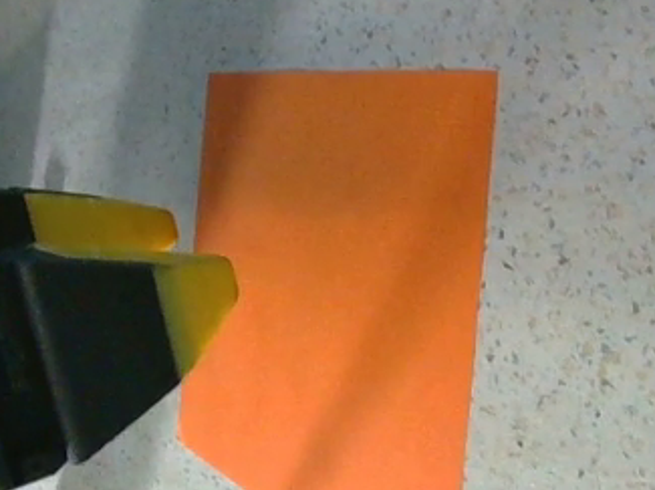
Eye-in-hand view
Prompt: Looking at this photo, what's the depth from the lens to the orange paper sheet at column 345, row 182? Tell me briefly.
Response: Maybe 31.6 centimeters.

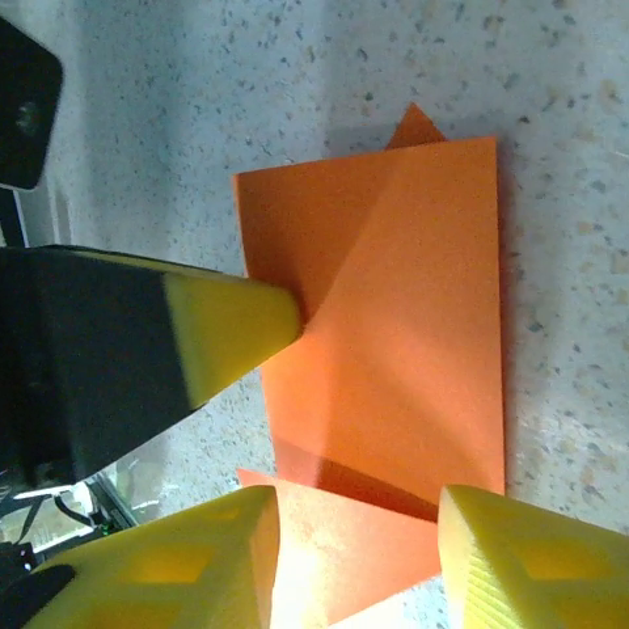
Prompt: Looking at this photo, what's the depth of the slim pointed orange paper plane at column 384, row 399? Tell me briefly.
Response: Maybe 14.4 centimeters.

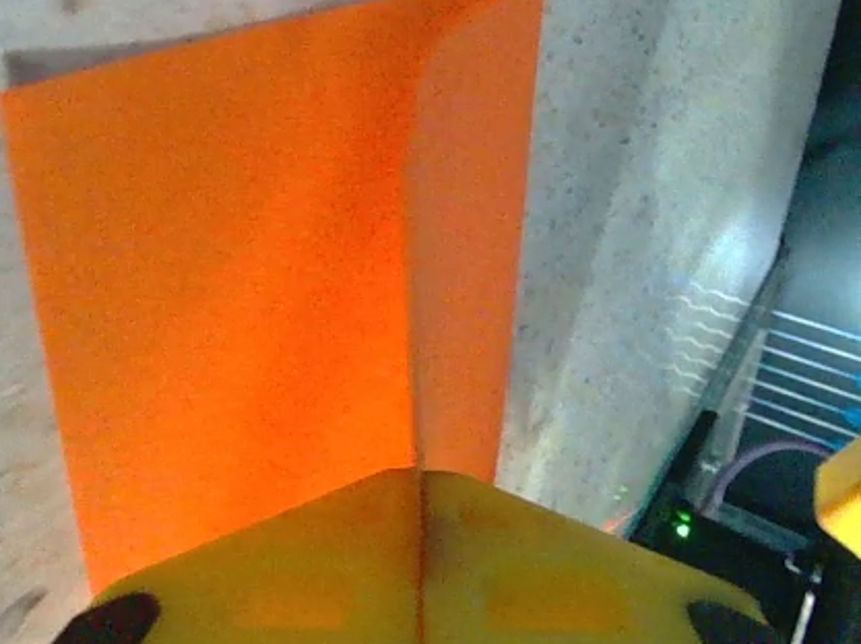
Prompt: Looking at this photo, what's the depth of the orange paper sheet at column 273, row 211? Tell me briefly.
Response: Maybe 9.5 centimeters.

